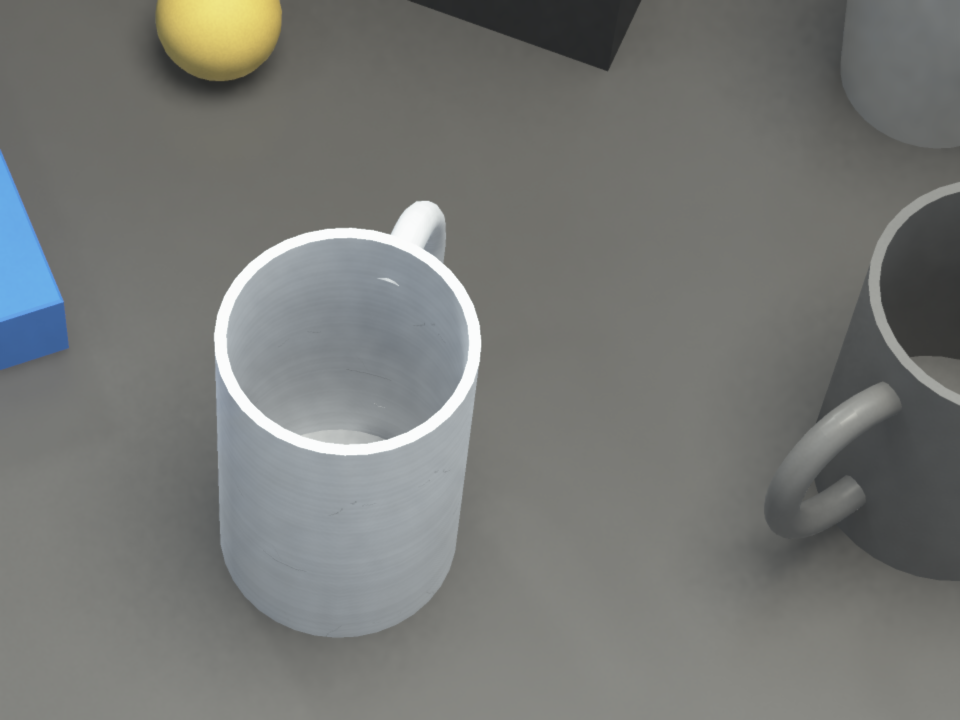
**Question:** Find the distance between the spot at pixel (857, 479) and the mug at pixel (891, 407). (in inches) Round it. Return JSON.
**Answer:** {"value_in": 2}

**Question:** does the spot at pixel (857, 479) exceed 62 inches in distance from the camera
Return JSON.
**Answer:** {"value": false}

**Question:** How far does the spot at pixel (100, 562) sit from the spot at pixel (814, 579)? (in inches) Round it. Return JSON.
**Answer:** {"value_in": 8}

